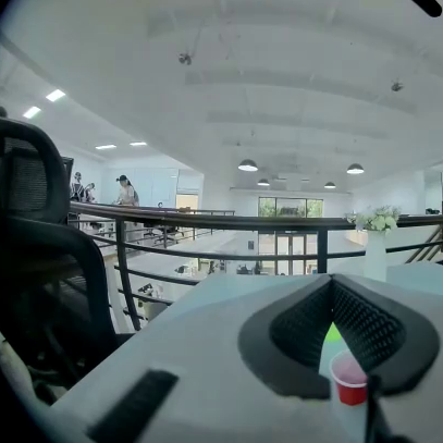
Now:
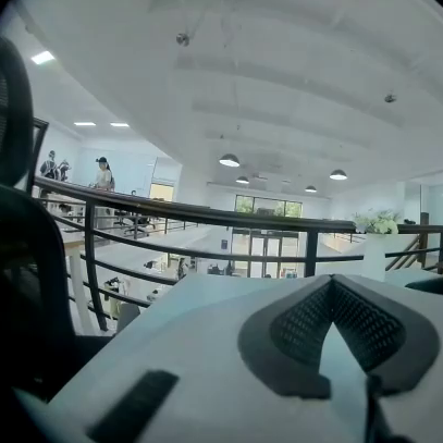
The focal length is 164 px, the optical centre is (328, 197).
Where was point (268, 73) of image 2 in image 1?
[273, 77]
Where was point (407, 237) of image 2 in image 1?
[427, 229]
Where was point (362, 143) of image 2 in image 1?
[377, 134]
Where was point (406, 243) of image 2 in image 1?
[427, 234]
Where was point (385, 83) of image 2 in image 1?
[391, 71]
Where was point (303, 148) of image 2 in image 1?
[317, 146]
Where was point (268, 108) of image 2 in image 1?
[278, 111]
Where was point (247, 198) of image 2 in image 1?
[270, 199]
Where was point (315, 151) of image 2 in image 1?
[330, 148]
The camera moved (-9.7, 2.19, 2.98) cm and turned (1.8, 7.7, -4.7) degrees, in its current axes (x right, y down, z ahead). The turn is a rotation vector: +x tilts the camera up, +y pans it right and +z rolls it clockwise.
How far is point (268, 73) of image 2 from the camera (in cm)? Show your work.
Match in image 1: (273, 77)
Lens distortion: too large to triangulate
Estimated depth ≈ 283.8 cm
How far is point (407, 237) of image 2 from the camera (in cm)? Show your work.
Match in image 1: (427, 229)
Lens distortion: too large to triangulate
Estimated depth ≈ 344.8 cm
